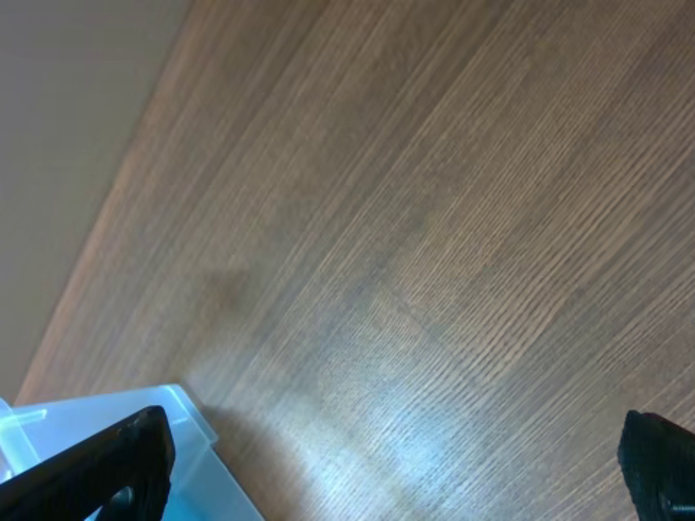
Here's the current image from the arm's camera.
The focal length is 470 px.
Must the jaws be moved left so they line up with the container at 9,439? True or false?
True
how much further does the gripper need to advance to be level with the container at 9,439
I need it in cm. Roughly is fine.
14cm ahead.
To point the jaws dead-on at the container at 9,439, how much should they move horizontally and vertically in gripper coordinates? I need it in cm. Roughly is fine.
Go 24cm left and 15cm down.
